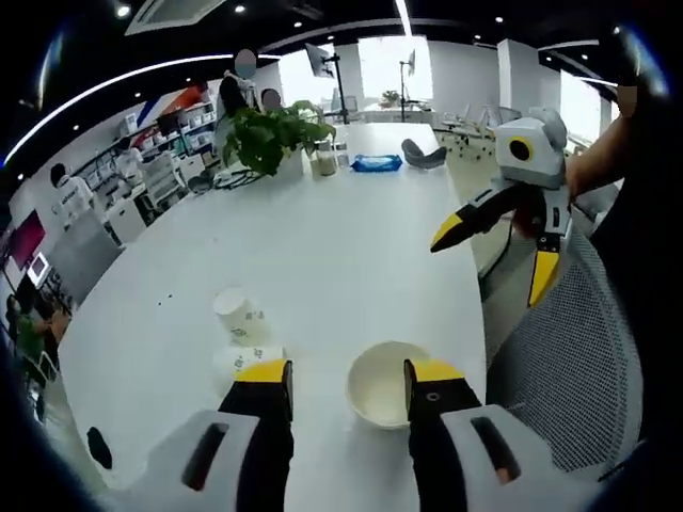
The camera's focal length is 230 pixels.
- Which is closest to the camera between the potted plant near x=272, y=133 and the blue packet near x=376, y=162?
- The potted plant sits closer.
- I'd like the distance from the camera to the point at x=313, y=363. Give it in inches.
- 10.7 inches or so.
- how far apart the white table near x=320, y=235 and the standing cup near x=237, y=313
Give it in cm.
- The distance is about 27.8 centimeters.
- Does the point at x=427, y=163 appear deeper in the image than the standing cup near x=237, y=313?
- Yes.
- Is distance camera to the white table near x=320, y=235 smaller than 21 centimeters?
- No.
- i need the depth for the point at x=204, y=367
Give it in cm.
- Depth: 26.6 centimeters.
